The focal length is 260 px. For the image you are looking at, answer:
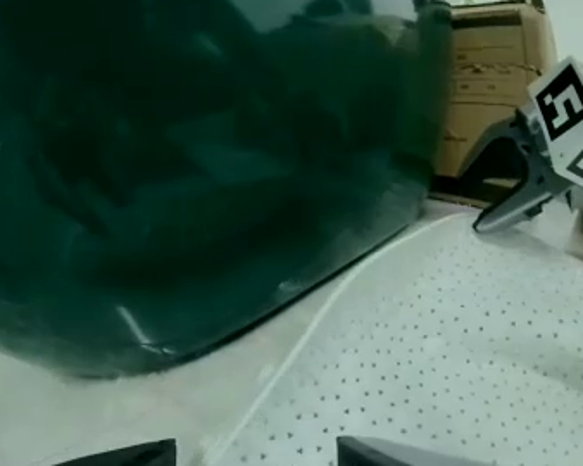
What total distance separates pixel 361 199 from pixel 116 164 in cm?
29.6

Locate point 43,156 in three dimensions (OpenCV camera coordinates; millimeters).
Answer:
(-150, -59, 127)

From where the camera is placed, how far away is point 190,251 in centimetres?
21.3

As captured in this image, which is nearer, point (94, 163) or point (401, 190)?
point (94, 163)

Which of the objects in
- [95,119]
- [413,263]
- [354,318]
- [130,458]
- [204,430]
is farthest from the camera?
[413,263]

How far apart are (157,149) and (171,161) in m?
0.01

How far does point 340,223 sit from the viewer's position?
0.35 metres

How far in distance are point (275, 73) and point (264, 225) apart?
0.14 m

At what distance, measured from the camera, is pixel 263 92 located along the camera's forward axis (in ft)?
0.72

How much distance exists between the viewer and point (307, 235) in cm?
30.9

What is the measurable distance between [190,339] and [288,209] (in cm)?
16.9

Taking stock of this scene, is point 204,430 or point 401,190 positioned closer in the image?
point 204,430

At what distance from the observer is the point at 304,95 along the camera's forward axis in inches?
9.77

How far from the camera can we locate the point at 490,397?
0.596 ft

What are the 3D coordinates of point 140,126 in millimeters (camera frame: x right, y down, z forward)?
(-99, -77, 164)

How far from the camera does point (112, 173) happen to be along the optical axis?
0.521 ft

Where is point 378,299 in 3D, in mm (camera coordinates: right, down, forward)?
(120, 86, 341)

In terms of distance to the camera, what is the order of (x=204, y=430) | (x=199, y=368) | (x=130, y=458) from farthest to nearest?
(x=199, y=368) > (x=204, y=430) > (x=130, y=458)

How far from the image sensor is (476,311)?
300mm

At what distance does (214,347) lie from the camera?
273mm

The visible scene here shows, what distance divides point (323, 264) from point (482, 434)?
0.859ft

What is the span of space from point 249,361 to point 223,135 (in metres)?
0.22

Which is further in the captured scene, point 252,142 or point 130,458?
point 252,142
